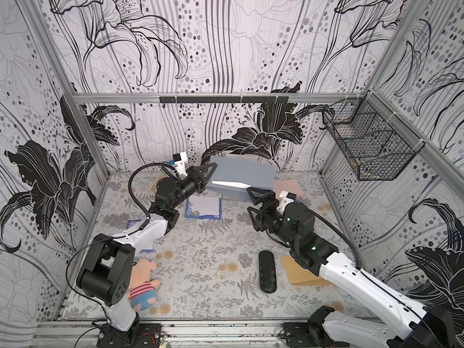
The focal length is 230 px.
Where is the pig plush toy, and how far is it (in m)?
(141, 294), 0.781 m
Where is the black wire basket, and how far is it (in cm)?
(369, 135), 91.2 cm
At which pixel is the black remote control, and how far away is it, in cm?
(266, 257), 90.7 cm
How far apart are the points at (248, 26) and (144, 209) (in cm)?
69.1
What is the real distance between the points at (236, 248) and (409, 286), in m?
0.585
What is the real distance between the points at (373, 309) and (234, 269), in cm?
49.5
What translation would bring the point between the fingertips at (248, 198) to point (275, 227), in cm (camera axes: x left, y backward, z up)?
-5.2, 11.4, -7.5
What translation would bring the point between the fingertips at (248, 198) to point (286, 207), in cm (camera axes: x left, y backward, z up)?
-6.0, 17.5, -1.8
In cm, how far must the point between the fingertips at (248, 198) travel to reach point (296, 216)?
21.6
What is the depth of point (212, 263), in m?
0.913
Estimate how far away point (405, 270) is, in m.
0.772
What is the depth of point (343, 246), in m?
0.959
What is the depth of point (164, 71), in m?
0.871
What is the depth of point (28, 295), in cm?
74.0
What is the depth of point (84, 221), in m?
1.074
